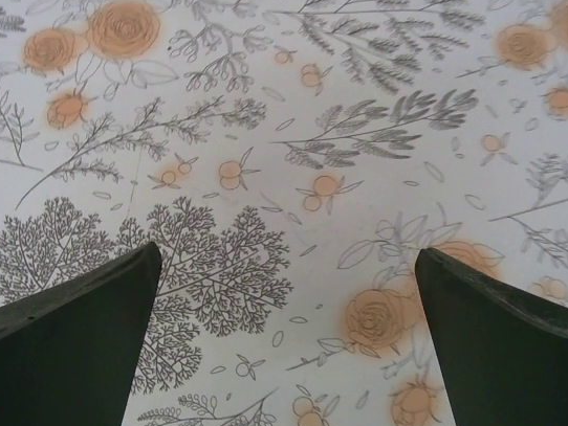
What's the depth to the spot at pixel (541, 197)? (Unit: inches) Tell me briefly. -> Around 8 in.
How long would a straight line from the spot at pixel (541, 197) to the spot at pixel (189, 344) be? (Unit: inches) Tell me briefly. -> Straight line: 7 in.
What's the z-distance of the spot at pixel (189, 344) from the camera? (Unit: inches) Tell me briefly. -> 7 in.
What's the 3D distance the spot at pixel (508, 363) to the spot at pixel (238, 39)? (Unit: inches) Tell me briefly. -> Around 8 in, point to point.
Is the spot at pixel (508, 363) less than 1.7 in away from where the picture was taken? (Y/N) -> N.
